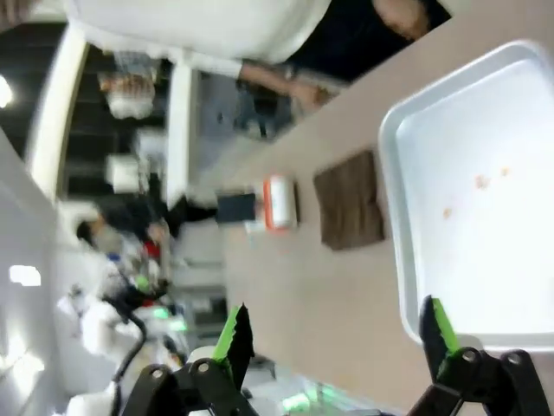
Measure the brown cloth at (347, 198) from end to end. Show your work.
True size ≈ 15.4 cm
Edge pixels: (342, 162), (354, 247)
Apparent size = √((354 − 342)² + (247 − 162)²) = 86 px
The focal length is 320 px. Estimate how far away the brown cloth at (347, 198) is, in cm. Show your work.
Distance from the camera = focal length × true size / apparent size = 320 × 15.4 / 86 = 57.3 cm
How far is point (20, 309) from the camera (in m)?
2.826
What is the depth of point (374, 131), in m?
0.499
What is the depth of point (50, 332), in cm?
402.6
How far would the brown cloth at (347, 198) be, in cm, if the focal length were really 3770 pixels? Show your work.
Distance from the camera = focal length × true size / apparent size = 3770 × 15.4 / 86 = 675.1 cm
